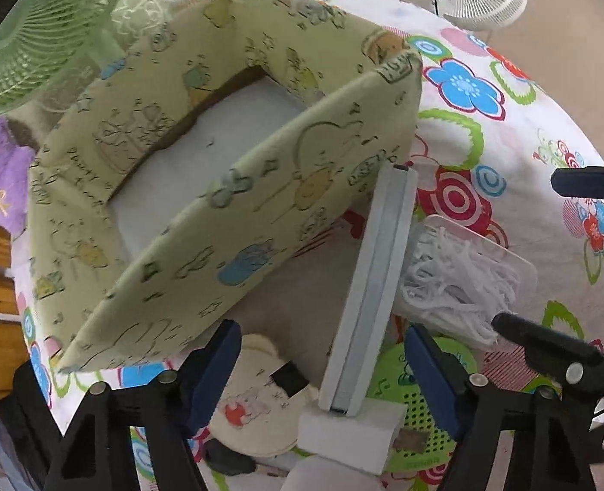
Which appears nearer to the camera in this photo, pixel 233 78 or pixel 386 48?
pixel 386 48

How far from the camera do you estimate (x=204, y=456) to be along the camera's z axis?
0.439 feet

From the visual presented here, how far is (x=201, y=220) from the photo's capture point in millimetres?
68

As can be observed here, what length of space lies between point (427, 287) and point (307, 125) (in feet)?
0.348

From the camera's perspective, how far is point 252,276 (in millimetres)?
130

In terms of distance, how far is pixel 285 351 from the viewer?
0.482 feet

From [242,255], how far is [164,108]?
0.144m

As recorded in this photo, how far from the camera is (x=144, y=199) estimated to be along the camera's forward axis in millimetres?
179

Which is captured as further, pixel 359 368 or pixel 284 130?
pixel 359 368

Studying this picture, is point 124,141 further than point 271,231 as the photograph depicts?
Yes

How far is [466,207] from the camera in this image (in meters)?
0.151

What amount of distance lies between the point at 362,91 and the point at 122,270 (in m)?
0.174

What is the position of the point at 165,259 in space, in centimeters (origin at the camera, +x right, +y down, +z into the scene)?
(-3.9, 0.4, 6.8)

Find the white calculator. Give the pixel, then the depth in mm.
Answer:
(370, 293), 110 mm

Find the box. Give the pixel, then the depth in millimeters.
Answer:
(232, 194), 69 millimeters

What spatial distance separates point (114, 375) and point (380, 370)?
0.672 ft

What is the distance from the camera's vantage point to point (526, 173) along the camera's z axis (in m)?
0.149

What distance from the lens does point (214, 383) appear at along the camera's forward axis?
76 millimetres

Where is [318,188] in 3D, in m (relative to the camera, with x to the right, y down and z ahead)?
(0.006, -0.022, 0.102)
